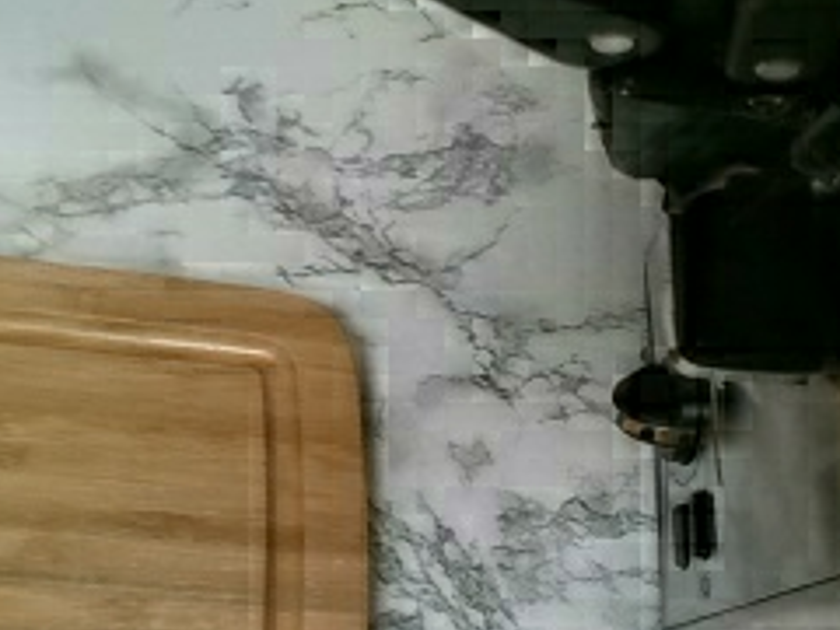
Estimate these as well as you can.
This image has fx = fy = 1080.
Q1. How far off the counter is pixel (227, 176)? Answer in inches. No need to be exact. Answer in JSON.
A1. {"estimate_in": 0}

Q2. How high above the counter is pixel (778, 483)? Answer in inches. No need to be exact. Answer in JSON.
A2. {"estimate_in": 4}

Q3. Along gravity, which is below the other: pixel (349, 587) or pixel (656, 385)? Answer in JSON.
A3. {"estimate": "pixel (349, 587)"}

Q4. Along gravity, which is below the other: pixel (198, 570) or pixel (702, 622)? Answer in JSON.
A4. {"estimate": "pixel (198, 570)"}

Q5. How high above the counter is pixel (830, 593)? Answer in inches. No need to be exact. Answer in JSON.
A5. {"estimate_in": 5}

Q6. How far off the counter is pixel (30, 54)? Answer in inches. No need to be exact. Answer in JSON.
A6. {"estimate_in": 0}

